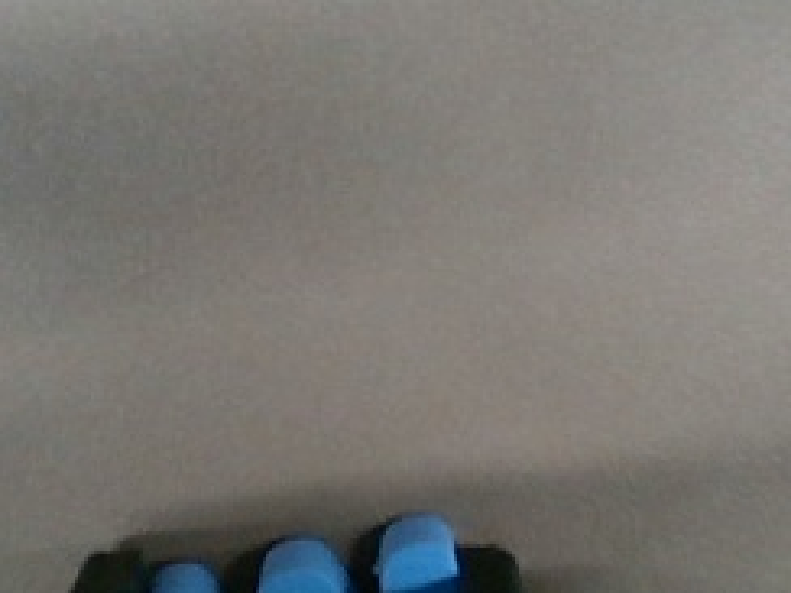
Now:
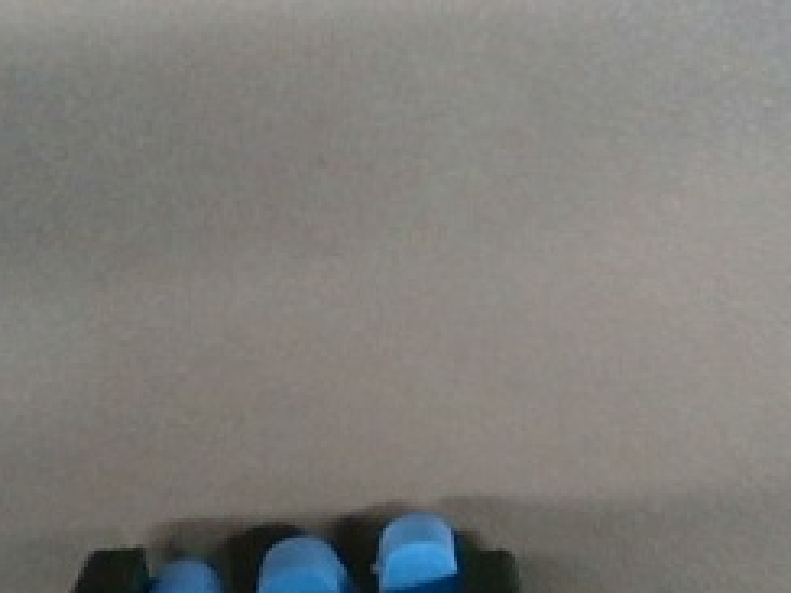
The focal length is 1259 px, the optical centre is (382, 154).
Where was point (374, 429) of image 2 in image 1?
[612, 138]
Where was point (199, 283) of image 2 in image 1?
out of view
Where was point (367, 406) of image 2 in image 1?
[605, 112]
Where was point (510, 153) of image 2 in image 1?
out of view
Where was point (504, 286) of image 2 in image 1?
out of view
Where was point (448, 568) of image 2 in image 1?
on the gripper
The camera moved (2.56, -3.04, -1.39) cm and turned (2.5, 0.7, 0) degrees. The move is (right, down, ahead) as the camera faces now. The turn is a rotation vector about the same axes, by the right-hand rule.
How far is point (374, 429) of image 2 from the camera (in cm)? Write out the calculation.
Match in image 1: (612, 138)
Lens distortion: small
Without the rotation = (612, 138) rotated by (-2.5, -0.7, 0) degrees = (596, 193)
Parallax in y = 193 - 429 = -236 px
Pixels from centre = 193 - 154 = 39 px
Depth = (focal length · move down - pixels from centre · move ahead) / parallax = (1259 · (-3.04) - 39 · (-1.39)) / (-236) = (-3827.36 - (-54.21)) / (-236) = -3773.15 / (-236) = 16.0 cm
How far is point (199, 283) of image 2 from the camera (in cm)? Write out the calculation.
Match in image 1: out of view, so can't triangulate
Estimated depth ≈ 15.6 cm
